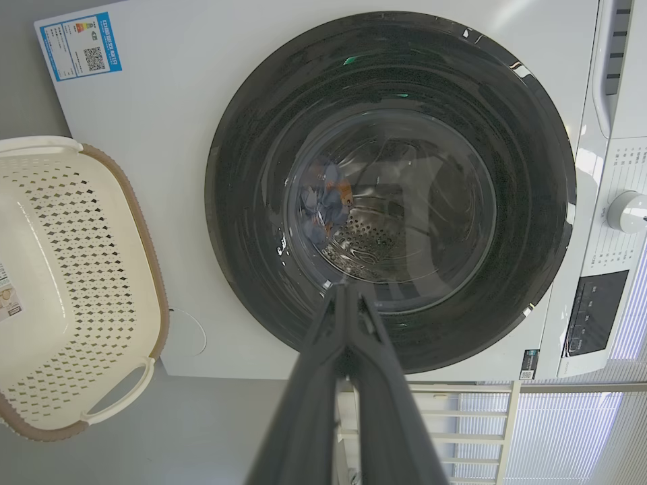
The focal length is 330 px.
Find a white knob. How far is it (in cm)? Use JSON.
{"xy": [626, 212], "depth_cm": 39.2}
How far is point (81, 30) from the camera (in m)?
0.365
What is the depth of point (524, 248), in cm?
40.3
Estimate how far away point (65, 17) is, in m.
0.362
